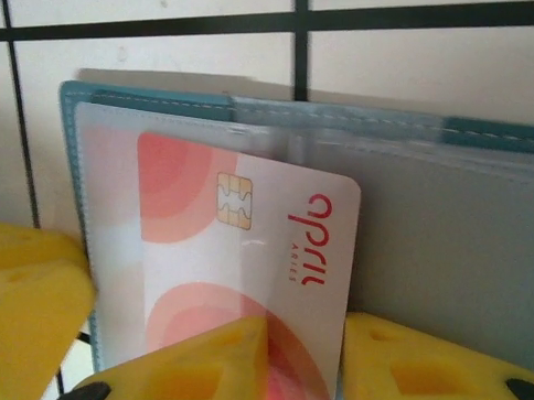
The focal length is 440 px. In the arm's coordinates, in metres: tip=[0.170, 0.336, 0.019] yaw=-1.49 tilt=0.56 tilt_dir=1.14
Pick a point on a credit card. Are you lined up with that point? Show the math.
Credit card: at (239, 240)
Where the gripper would land: (303, 339)
Error right in the image ≈ -0.012 m
Error up in the image ≈ 0.021 m
Image right, in the arm's axes = (cos(yaw), sin(yaw)) = (cos(-1.49), sin(-1.49)) = (0.081, -0.997)
Image up, in the arm's axes = (-sin(yaw), cos(yaw)) = (0.997, 0.081)
Move = error right × image right + error up × image up = -0.012 × (0.081, -0.997) + 0.021 × (0.997, 0.081) = (0.020, 0.014) m
Target = tip + move = (0.170, 0.336) + (0.020, 0.014) = (0.190, 0.350) m
Distance to move = √(0.020² + 0.014²) = 0.024 m
Lined up (within 0.02 m)? 0.024 ≥ 0.02, so no
